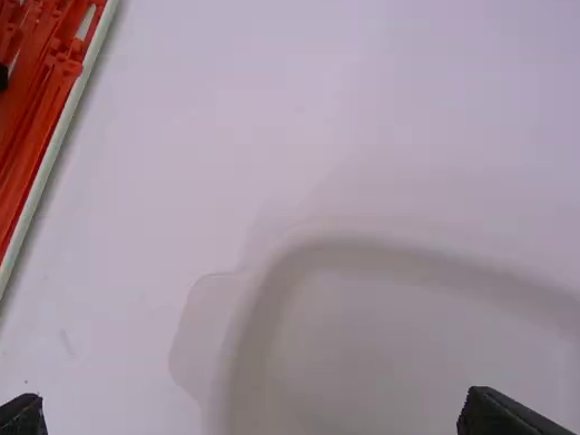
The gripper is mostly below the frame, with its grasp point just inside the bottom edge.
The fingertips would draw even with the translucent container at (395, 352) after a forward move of 0.115 m.
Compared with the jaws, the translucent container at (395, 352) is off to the right.
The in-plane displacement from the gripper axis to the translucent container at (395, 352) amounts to 0.074 m right and 0.074 m down.
